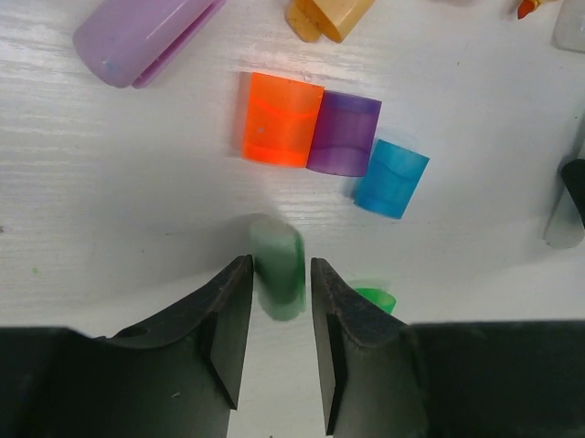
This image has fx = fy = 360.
For the purple cap at (345, 134), what's the left/right correction for the gripper (millimeters)?
=> It comes to 25 mm right.
How far are you from the blue cap at (391, 179)? Measure from the fingertips. Use millimeters.
=> Looks like 59 mm.
The gripper tips — how far from the pale green cap at (278, 284) (millimeters)?
=> The gap is 9 mm.
How far forward, along the gripper's axis, is the lilac pen from the tips of the jaws (millimeters)?
=> I'd say 19 mm.
Tell me the along-axis distance from the gripper's tips to the orange cap at (281, 119). Use millimeters.
=> 26 mm forward.
Which direction, left or right, aligns the end effector with the lilac pen?
=> Pretty sure it's left.
